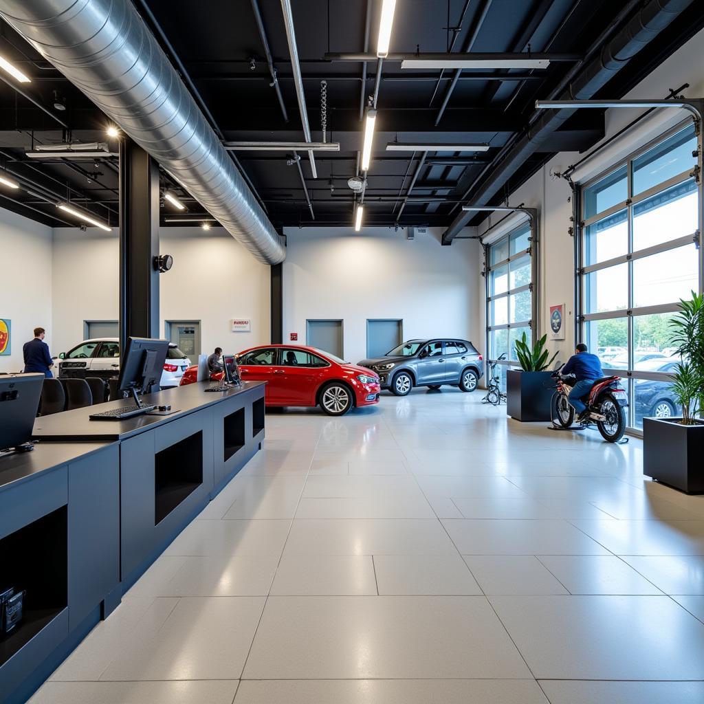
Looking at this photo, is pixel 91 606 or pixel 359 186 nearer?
pixel 91 606

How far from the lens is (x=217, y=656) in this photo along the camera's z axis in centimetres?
167

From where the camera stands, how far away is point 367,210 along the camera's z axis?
39.0 feet

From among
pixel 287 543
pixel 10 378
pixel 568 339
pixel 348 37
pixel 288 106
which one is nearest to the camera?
pixel 10 378

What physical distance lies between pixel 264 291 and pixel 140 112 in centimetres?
856

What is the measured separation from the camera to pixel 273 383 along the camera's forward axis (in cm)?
778

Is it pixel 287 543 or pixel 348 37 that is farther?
pixel 348 37

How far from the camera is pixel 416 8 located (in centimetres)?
463

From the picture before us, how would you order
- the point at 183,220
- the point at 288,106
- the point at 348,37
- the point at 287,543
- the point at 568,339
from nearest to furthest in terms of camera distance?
the point at 287,543
the point at 348,37
the point at 288,106
the point at 568,339
the point at 183,220

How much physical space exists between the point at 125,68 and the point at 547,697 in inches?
184

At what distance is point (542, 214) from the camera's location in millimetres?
8492

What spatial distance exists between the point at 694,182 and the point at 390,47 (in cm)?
380

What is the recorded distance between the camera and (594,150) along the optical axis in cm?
661

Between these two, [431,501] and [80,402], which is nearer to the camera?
[431,501]

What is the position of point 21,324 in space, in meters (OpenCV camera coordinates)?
(-8.51, -0.72, 11.40)

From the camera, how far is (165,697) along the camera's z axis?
1.47 meters

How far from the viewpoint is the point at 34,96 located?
574cm

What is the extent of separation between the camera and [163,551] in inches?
102

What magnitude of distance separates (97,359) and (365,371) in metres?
5.80

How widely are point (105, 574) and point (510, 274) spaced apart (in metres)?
10.3

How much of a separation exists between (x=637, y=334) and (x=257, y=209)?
684 cm

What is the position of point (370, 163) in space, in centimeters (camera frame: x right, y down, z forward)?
(36, -370, 870)

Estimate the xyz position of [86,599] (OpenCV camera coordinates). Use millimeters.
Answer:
(-1036, 966, 1729)
